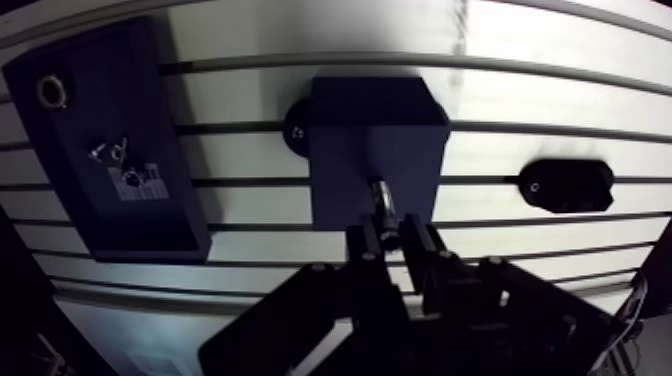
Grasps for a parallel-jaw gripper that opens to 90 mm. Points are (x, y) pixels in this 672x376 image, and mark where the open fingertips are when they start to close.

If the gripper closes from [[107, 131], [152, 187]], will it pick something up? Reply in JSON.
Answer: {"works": true}

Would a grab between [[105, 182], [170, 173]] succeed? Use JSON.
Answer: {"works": true}

